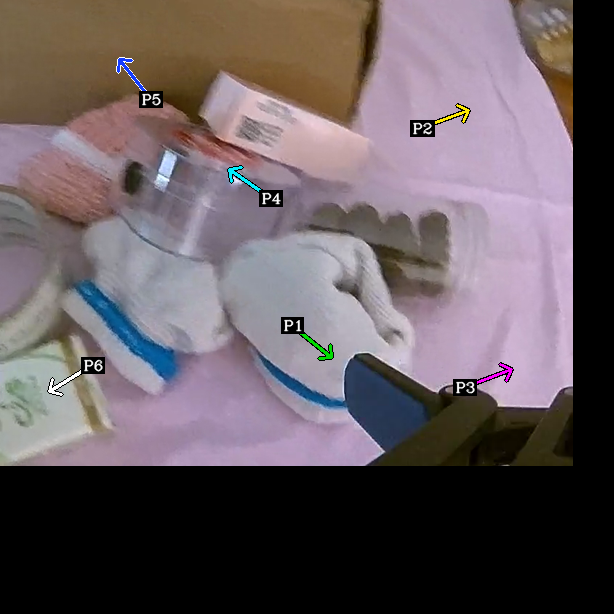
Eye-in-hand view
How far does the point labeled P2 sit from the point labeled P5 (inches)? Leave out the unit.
9.2

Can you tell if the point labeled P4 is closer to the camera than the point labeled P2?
yes

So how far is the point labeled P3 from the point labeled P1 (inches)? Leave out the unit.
4.5

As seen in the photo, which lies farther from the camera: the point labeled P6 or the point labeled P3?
point labeled P3

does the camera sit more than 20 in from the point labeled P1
no

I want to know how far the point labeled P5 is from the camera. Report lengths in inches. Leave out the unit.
10.6

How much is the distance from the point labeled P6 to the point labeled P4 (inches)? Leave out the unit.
4.7

